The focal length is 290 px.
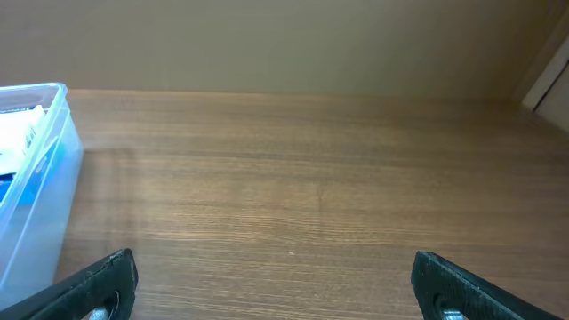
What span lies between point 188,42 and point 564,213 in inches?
24.97

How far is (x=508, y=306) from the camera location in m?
0.060

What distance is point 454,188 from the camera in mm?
385

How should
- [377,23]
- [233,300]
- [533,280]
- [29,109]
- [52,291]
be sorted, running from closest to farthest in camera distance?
[52,291] < [233,300] < [533,280] < [29,109] < [377,23]

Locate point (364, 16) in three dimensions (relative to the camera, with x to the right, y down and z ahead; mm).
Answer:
(149, -258, 520)

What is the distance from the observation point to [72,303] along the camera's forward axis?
0.064 meters

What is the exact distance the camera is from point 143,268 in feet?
0.899

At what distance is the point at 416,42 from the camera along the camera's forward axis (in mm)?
547

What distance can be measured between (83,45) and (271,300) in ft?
1.942

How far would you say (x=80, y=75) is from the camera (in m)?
0.589

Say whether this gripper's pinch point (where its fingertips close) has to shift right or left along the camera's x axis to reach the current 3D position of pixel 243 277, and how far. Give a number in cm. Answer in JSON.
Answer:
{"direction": "left", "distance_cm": 3.6}

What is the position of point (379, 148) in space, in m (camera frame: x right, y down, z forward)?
(0.154, -0.016, 0.457)

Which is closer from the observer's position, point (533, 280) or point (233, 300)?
point (233, 300)

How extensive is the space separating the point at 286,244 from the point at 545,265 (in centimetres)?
26.6

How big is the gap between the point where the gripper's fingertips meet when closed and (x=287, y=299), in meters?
0.185

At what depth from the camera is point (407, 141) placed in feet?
1.567

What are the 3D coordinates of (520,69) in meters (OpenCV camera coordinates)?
(0.482, -0.180, 0.576)

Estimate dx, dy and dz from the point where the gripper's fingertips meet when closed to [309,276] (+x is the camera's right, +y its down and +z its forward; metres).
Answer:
(0.027, 0.078, 0.180)

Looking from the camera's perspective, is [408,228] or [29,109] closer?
[408,228]

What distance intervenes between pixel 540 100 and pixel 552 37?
0.389ft

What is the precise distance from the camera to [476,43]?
54.6 cm

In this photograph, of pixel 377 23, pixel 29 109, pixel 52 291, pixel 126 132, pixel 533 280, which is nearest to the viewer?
pixel 52 291

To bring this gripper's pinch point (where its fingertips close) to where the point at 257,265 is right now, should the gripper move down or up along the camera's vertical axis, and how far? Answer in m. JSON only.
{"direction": "down", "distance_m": 0.069}

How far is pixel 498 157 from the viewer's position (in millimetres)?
452

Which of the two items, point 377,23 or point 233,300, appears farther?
point 377,23

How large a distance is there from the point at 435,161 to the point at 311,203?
0.715 ft

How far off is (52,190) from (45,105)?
0.505 feet
